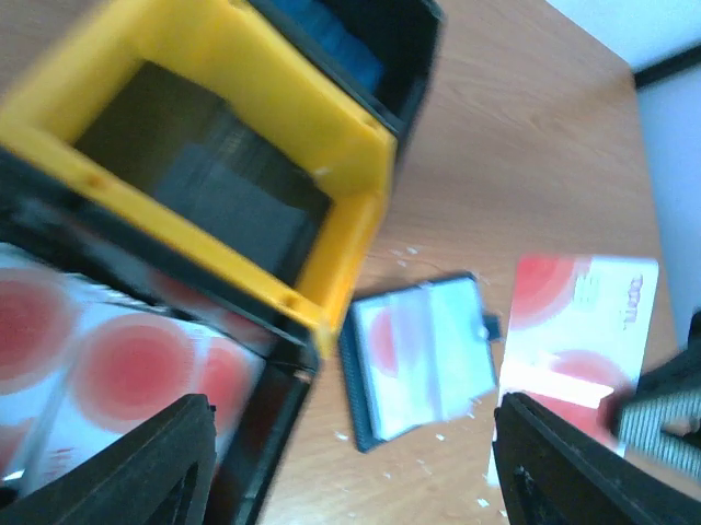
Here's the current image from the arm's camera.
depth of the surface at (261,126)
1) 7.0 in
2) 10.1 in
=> 2
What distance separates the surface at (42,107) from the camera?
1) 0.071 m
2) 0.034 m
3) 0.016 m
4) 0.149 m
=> 4
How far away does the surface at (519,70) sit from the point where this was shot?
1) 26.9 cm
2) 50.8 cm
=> 2
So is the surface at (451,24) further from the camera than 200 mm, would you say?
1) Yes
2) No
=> 1
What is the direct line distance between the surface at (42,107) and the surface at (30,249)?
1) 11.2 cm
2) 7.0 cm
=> 2
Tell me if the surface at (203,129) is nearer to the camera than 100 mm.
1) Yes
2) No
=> 2
